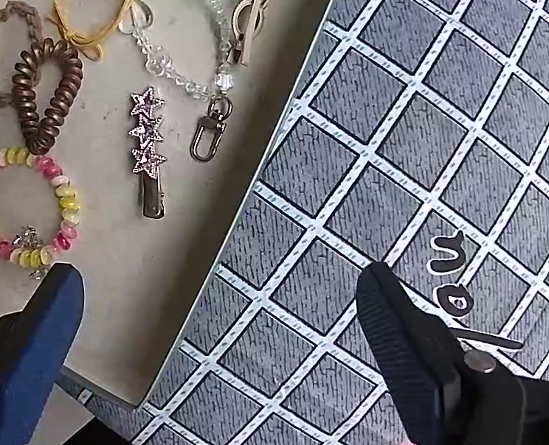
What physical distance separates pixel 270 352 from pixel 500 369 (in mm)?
155

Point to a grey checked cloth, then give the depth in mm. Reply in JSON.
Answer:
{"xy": [490, 94], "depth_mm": 211}

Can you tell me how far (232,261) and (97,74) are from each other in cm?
11.8

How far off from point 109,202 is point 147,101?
0.05 meters

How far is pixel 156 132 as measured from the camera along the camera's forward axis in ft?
0.69

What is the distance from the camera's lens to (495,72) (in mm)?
211

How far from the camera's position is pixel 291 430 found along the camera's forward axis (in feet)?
0.73

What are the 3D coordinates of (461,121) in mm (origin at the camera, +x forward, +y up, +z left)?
(212, 48, -96)

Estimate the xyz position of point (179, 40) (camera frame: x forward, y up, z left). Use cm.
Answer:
(21.0, 9.1, 4.7)

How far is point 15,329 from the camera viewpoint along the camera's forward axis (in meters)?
0.08

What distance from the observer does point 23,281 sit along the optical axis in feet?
0.72

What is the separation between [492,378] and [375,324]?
0.04 m

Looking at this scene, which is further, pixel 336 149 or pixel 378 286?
pixel 336 149

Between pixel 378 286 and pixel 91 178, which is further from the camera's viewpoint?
pixel 91 178

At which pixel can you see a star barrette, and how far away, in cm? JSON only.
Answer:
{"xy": [146, 139], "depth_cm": 20.7}

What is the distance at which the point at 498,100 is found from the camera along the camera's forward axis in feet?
0.69

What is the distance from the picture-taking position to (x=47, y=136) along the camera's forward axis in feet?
0.65

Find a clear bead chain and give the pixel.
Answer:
(179, 20)

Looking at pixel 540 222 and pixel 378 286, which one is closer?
pixel 378 286

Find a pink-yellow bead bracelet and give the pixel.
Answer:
(23, 211)

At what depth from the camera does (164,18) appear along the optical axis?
0.688 ft
